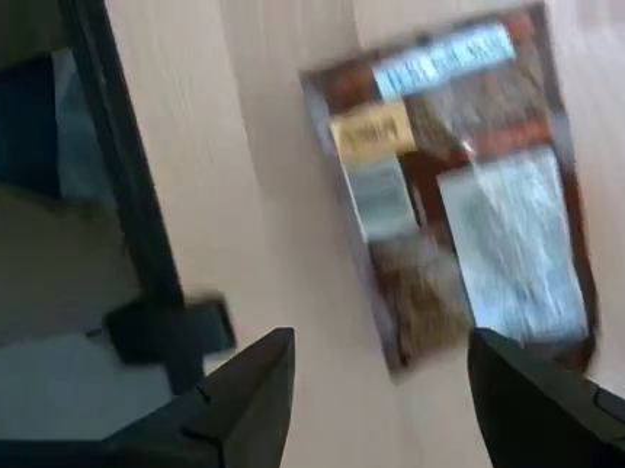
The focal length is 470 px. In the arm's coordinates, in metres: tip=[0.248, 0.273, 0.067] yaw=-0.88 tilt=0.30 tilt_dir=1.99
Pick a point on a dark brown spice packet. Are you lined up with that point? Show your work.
Dark brown spice packet: pixel (465, 218)
Going straight down, the gripper lands at: (414, 279)
Gap right in the image ≈ 0.016 m
Gap up in the image ≈ 0.021 m
Image right, in the arm's axes = (cos(yaw), sin(yaw)) = (cos(-0.88), sin(-0.88)) = (0.637, -0.771)
Image up, in the arm's axes = (-sin(yaw), cos(yaw)) = (0.771, 0.637)
Move = gap right × image right + gap up × image up = 0.016 × (0.637, -0.771) + 0.021 × (0.771, 0.637) = (0.026, 0.001) m
New position = tip + move = (0.248, 0.273) + (0.026, 0.001) = (0.274, 0.274) m
Length of the move = √(0.026² + 0.001²) = 0.026 m
Lined up (within 0.02 m)? 0.026 ≥ 0.02, so no
